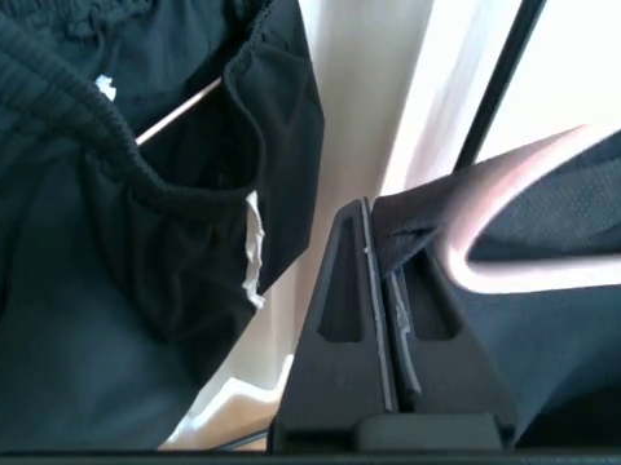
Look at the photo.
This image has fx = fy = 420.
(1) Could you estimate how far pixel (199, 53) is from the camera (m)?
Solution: about 0.329 m
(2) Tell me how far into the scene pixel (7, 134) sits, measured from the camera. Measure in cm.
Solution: about 18.0 cm
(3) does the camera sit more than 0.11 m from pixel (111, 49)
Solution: yes
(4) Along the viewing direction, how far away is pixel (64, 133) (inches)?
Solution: about 8.0 in
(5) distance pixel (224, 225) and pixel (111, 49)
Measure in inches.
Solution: about 5.0 in
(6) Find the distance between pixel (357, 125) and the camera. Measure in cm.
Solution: about 62.4 cm
